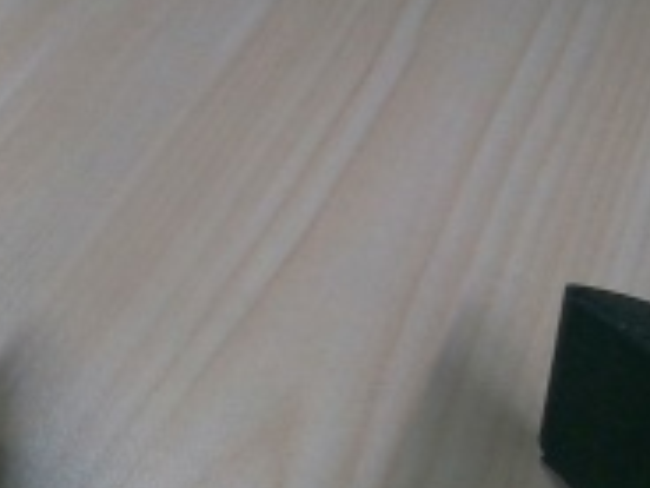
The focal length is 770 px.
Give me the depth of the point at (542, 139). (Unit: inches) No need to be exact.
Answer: It's roughly 6 in from the lens.
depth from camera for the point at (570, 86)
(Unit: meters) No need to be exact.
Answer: Its depth is about 0.15 m.
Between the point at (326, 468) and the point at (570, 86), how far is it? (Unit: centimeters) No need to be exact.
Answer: 9 cm
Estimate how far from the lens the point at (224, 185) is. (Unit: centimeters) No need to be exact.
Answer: Close to 13 cm.
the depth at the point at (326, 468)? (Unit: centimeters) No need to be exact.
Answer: Its depth is about 10 cm.
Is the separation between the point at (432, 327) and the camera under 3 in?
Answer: No.
